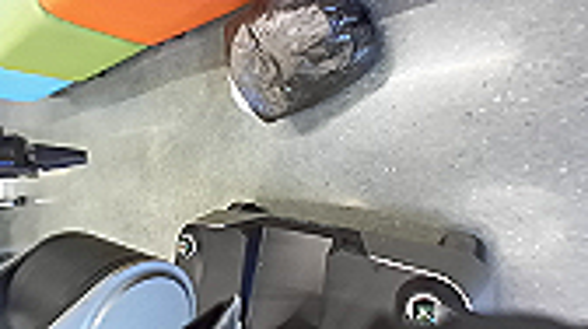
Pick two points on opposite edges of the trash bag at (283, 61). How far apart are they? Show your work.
Real span ≈ 33.9 cm
Edges: (232, 61), (376, 61)
Span in the image = 376 - 232 = 144 px
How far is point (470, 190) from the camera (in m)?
0.669
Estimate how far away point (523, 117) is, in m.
0.622
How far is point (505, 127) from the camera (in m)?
0.637
